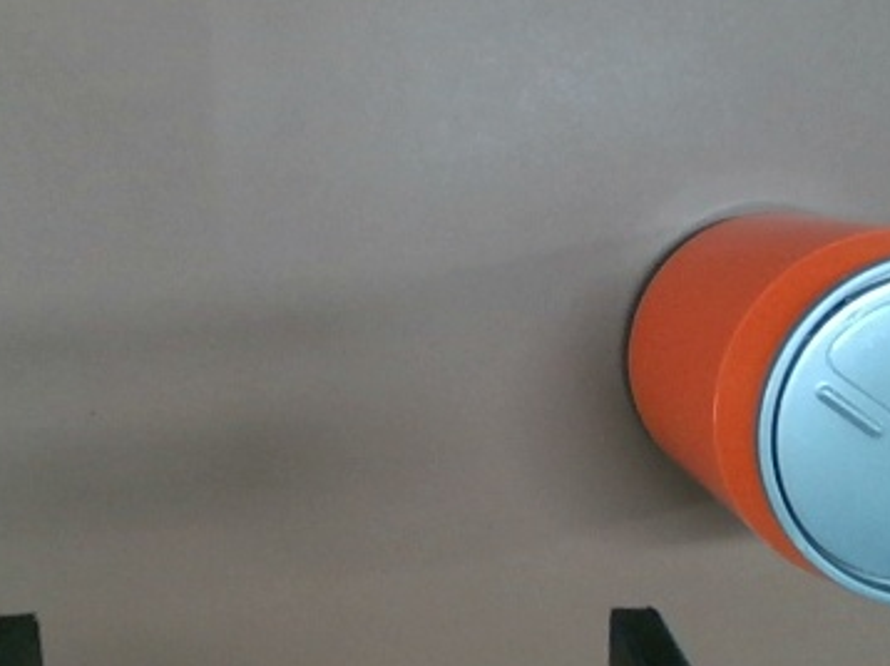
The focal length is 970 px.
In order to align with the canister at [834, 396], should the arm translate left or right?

right

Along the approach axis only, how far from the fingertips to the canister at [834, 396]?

approximately 0.265 m

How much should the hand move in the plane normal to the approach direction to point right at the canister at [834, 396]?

right by 0.213 m / down by 0.026 m

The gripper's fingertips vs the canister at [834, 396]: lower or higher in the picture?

lower

